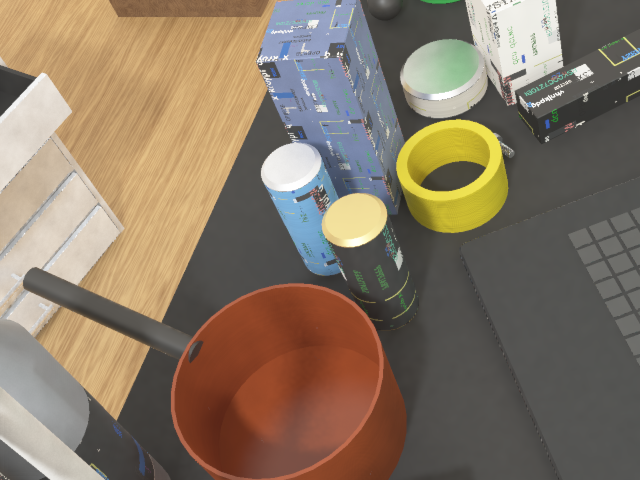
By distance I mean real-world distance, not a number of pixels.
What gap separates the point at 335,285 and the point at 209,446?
0.190 meters

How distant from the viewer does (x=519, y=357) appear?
78.4 cm

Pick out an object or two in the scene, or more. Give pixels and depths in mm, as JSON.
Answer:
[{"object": "pot", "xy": [269, 382], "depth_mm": 846}, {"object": "box", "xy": [334, 94], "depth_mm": 802}]

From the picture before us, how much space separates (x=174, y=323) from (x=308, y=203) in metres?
0.198

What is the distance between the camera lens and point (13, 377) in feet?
2.025

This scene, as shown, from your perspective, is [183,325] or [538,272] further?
[183,325]

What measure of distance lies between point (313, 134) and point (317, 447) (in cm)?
26.8

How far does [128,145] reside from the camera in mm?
2310

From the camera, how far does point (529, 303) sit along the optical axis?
2.660 ft

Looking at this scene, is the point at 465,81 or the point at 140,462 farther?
the point at 465,81

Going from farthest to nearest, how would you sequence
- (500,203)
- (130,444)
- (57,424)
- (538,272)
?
(500,203) → (538,272) → (130,444) → (57,424)

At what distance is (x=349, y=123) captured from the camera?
828mm

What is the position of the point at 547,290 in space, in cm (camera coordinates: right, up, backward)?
(19.0, -4.2, -81.3)

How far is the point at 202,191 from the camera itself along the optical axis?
2.150 m

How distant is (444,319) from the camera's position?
83.9 cm

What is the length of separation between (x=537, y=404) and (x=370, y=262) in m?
0.170

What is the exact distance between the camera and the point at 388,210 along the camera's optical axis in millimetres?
919

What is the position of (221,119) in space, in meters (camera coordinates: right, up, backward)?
(-0.230, 0.282, -2.273)
